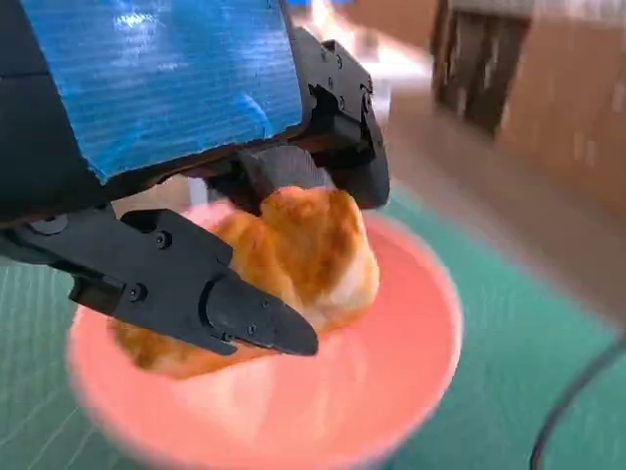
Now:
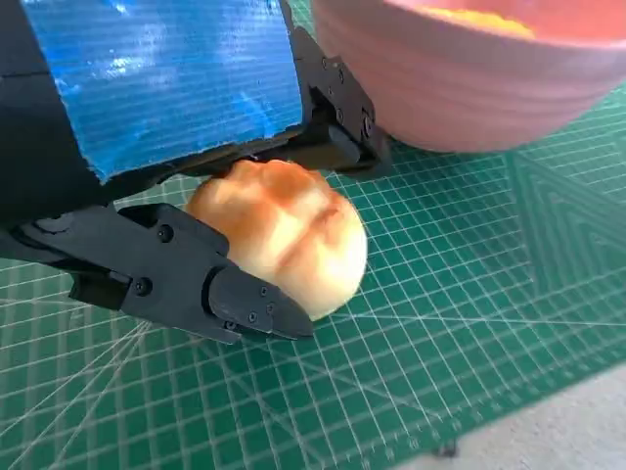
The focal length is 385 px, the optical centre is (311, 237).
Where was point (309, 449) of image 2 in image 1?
out of view
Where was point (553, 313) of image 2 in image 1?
out of view
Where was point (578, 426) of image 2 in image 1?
out of view
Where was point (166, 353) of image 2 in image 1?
out of view
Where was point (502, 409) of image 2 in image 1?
out of view
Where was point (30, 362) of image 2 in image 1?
out of view
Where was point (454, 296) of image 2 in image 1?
out of view
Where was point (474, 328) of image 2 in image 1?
out of view
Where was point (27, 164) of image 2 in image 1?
on the gripper
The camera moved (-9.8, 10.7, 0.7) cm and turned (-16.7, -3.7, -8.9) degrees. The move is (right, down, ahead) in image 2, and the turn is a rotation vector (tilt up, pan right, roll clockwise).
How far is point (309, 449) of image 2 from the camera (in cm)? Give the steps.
Same point in image 1: out of view, so can't triangulate
Estimated depth ≈ 13.5 cm
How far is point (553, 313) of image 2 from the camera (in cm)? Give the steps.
Same point in image 1: out of view, so can't triangulate
Estimated depth ≈ 18.5 cm
